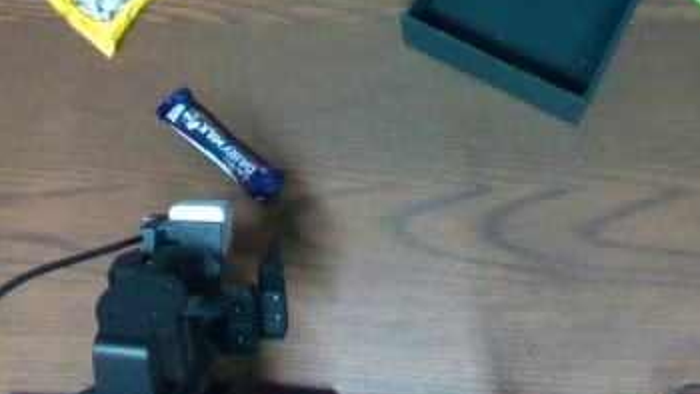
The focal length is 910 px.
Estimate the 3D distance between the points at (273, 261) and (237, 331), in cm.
6.0
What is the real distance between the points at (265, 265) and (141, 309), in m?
0.149
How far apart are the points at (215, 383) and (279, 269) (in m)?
0.102
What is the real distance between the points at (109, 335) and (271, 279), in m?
0.170
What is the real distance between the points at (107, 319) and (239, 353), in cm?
16.9
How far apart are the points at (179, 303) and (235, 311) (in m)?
0.115
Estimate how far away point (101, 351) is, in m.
0.561
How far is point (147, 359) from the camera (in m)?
0.562
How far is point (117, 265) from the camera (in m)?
0.715
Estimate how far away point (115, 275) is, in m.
0.720
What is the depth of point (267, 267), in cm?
72.4
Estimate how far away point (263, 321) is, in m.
0.736
